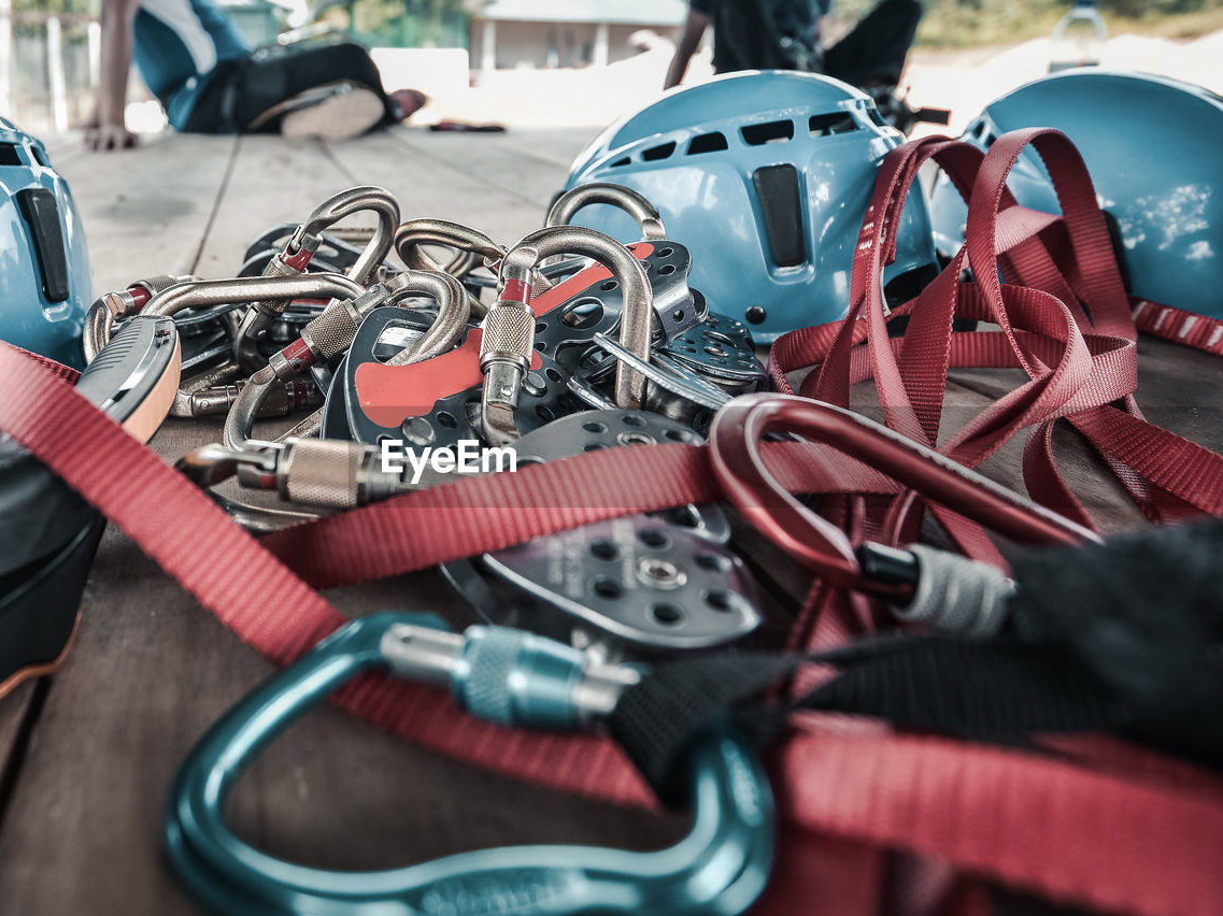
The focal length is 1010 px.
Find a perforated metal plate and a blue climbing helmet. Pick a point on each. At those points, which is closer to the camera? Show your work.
Perforated metal plate: at (619, 560), depth ≈ 27.5 cm
Blue climbing helmet: at (761, 192), depth ≈ 54.6 cm
Comparison: 27.5 < 54.6
Closer: perforated metal plate
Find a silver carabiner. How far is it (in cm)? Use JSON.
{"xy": [340, 337], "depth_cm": 40.1}
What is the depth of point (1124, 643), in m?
0.195
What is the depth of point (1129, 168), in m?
0.603
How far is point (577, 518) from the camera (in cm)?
28.4
